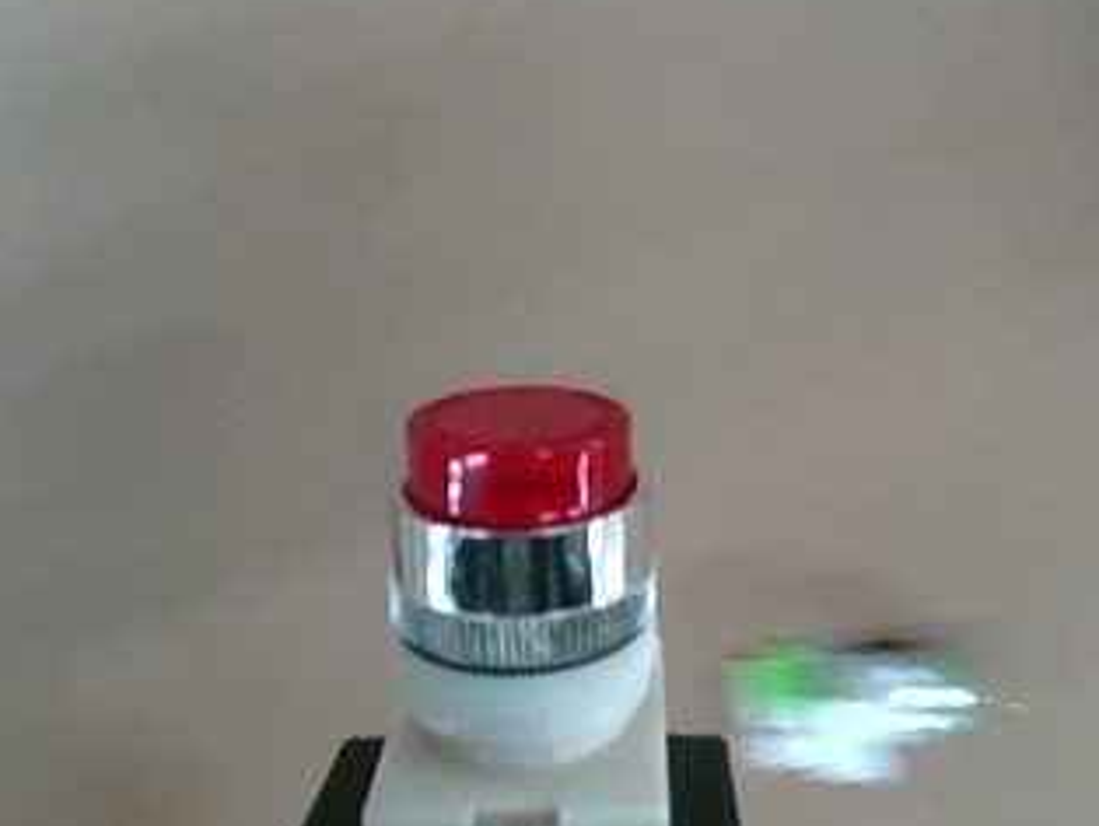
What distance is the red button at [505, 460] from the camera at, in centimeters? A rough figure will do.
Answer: 14
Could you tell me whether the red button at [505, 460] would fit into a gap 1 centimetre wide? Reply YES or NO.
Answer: NO
